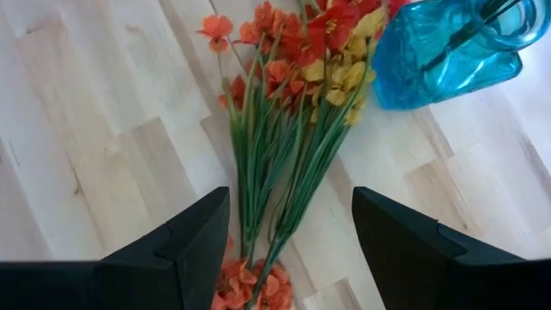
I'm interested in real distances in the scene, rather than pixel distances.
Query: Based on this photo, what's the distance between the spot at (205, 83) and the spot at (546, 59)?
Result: about 0.334 m
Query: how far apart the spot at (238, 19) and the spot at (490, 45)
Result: about 0.204 m
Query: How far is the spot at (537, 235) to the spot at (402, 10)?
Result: about 0.249 m
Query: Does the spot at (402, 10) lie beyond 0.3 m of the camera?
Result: no
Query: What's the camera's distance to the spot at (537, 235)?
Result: about 0.272 m
